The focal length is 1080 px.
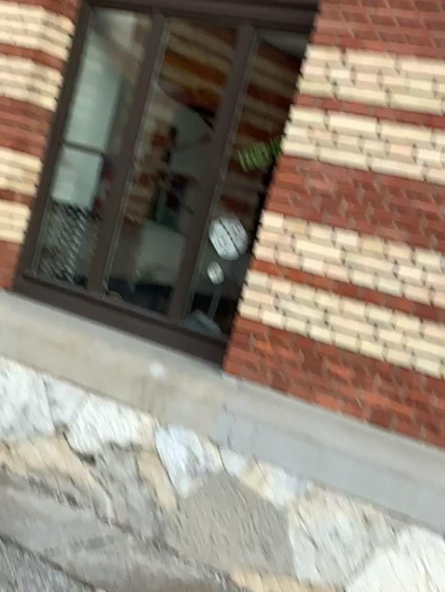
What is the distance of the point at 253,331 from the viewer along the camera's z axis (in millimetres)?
4984

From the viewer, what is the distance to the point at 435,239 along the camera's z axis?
4.55 metres

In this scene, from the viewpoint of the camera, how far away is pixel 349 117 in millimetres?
4857

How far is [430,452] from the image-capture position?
14.6 feet

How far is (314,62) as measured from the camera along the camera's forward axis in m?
5.02

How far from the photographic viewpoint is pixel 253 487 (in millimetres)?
4746

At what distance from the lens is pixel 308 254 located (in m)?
4.88
